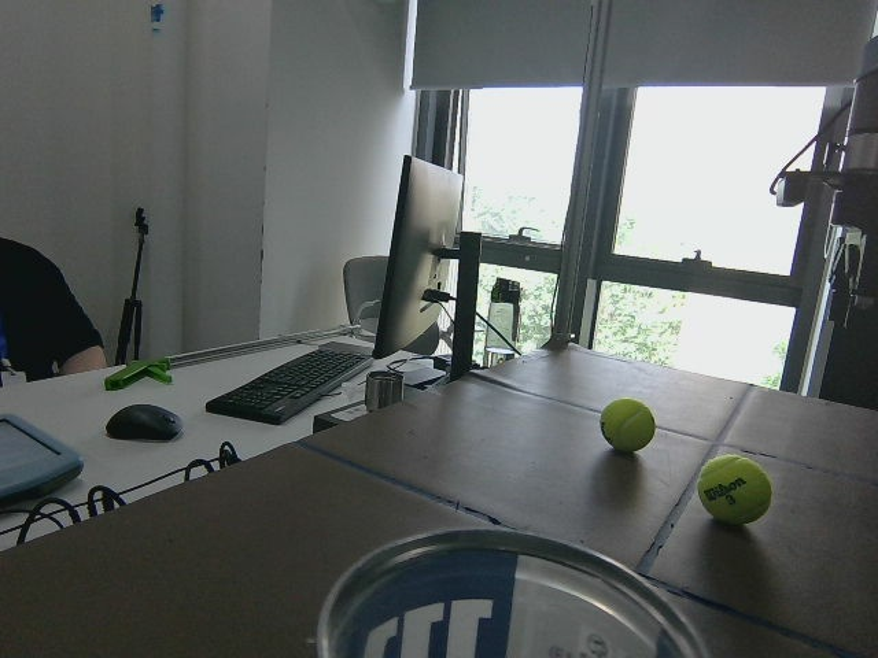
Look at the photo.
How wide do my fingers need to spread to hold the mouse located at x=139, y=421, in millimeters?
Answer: It's about 53 mm across.
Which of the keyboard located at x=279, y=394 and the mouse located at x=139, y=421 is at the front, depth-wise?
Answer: The mouse, by the look of it.
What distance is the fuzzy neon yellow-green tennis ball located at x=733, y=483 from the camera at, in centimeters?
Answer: It's roughly 61.4 cm from the lens.
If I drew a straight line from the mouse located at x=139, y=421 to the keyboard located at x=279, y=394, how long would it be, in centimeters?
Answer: Straight line: 25.3 cm.
